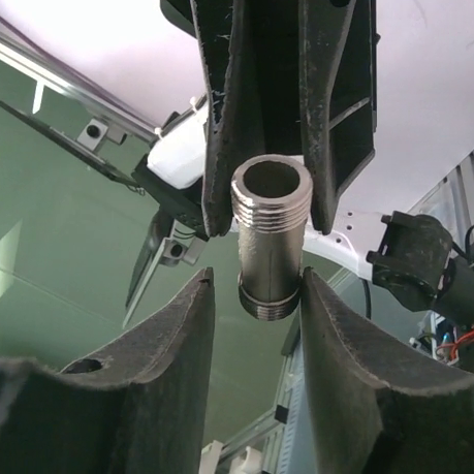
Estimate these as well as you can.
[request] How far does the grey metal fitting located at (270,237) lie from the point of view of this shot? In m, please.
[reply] 0.110
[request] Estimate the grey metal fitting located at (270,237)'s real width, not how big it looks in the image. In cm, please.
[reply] 1.6
